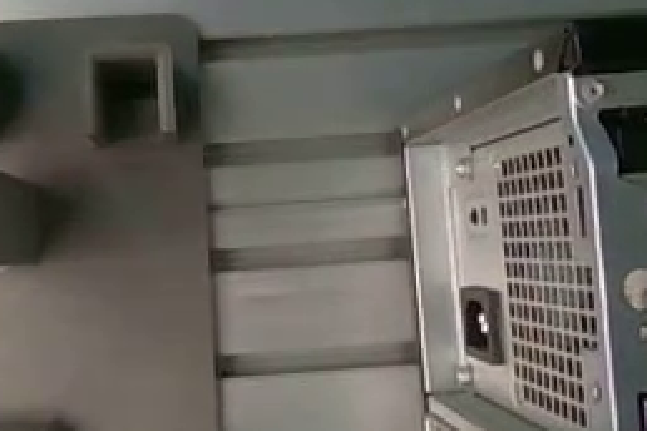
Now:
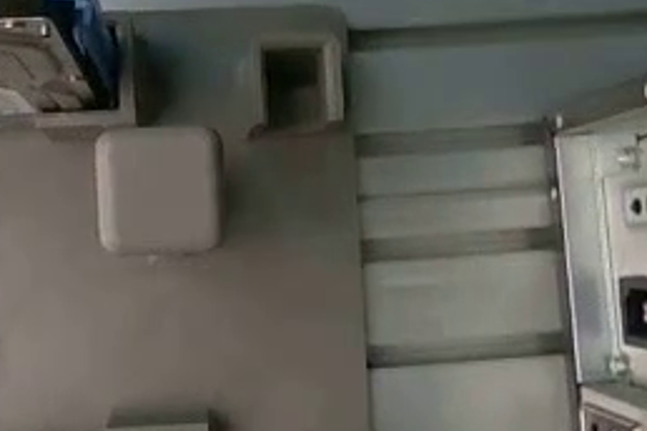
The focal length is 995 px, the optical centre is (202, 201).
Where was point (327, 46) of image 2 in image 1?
[160, 57]
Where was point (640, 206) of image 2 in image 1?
[477, 217]
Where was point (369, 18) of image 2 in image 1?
[226, 28]
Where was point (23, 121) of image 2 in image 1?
out of view
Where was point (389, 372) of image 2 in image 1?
[242, 381]
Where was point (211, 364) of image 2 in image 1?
[60, 374]
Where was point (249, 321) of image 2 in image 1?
[97, 331]
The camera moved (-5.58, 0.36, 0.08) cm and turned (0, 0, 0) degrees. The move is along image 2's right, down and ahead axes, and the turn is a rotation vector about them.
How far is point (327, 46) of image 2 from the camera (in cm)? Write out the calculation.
Match in image 1: (160, 57)
Lens distortion: small
Corrected for the turn = (160, 57) rotated by (0, 0, 0) degrees = (160, 57)
Disparity in x = 160 - 327 = -167 px
Pixels from centre = 160 - 202 = -42 px
Depth = (focal length * move right - pixels from centre * move ahead) / disparity = (995 * (-5.58) - (-42) * 0.08) / (-167) = (-5552.1 - (-3.36)) / (-167) = -5548.74 / (-167) = 33.2 cm
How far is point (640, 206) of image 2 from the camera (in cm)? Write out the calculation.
Match in image 1: (477, 217)
Lens distortion: small
Corrected for the turn = (477, 217) rotated by (0, 0, 0) degrees = (477, 217)
Disparity in x = 477 - 640 = -163 px
Pixels from centre = 477 - 202 = 275 px
Depth = (focal length * move right - pixels from centre * move ahead) / disparity = (995 * (-5.58) - 275 * 0.08) / (-163) = (-5552.1 - 22) / (-163) = -5574.1 / (-163) = 34.2 cm
